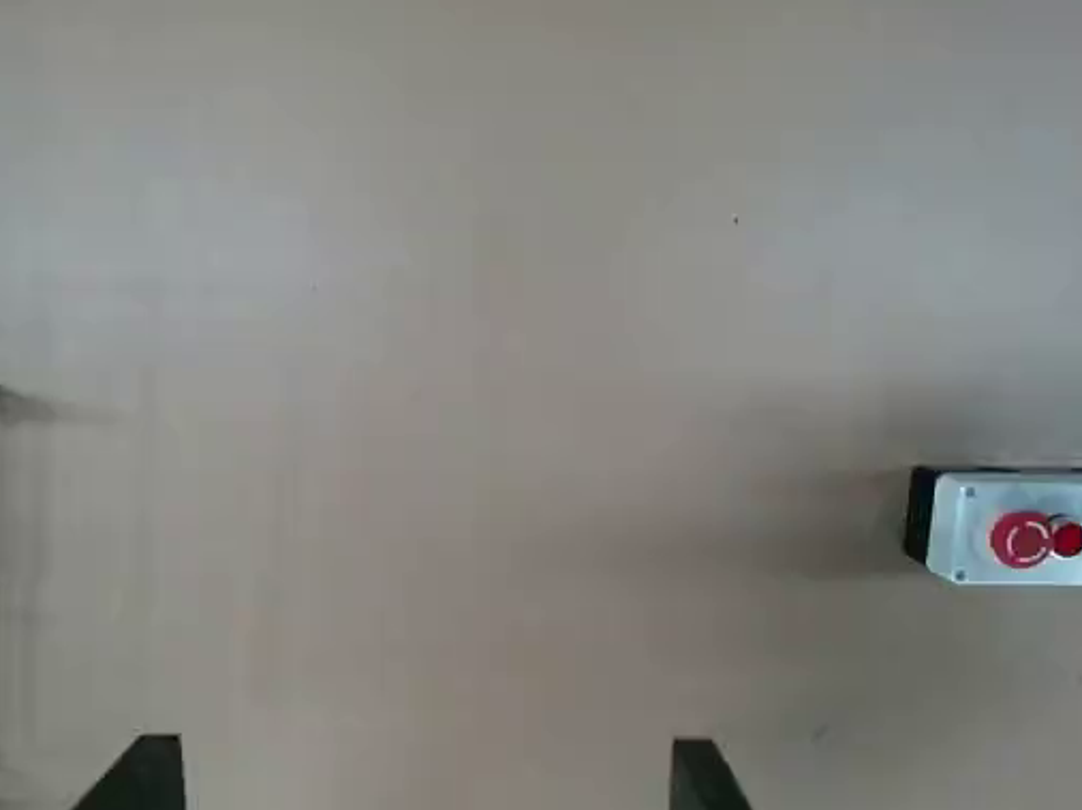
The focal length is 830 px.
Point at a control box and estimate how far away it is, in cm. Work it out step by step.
Position in the image: (982, 524)
Edge pixels: (1030, 583), (1032, 470)
Size in pixels = sqrt((1032 - 1030)^2 + (583 - 470)^2) = 113 px
True size: about 7.6 cm
Distance from the camera = focal length * true size / size in pixels = 830 * 7.6 / 113 = 55.8 cm
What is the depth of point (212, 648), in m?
0.637
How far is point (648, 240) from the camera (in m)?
0.577
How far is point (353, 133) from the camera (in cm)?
56.4
